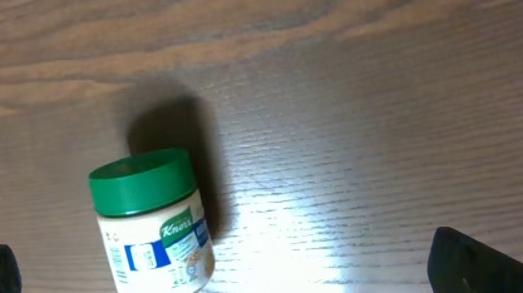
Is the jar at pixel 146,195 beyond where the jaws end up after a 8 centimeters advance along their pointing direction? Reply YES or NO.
YES

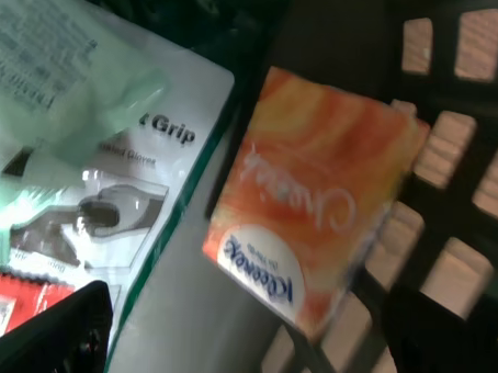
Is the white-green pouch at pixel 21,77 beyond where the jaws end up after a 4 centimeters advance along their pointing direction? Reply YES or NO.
NO

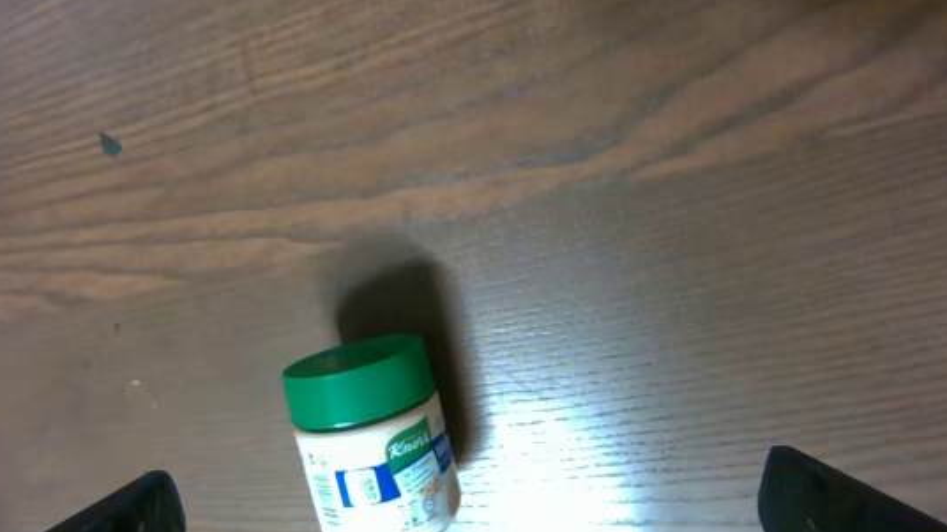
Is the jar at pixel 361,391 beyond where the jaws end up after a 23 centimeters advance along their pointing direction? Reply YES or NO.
NO

